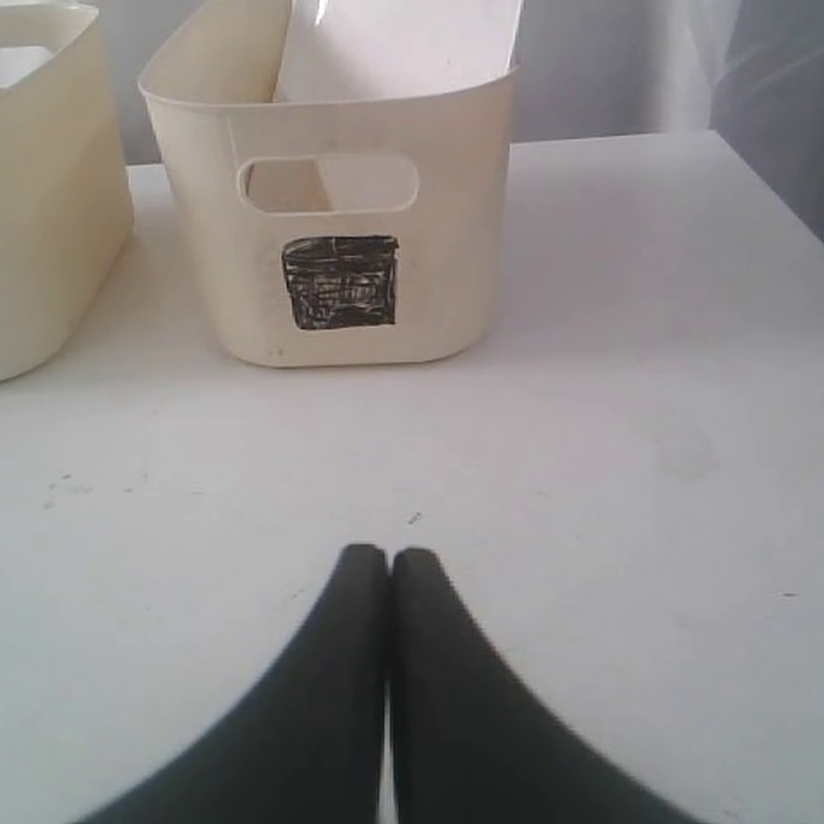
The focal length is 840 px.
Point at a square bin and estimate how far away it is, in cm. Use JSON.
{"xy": [442, 258], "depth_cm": 39.9}
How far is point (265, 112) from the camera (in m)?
0.342
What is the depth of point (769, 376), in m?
0.419
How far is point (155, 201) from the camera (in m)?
0.666
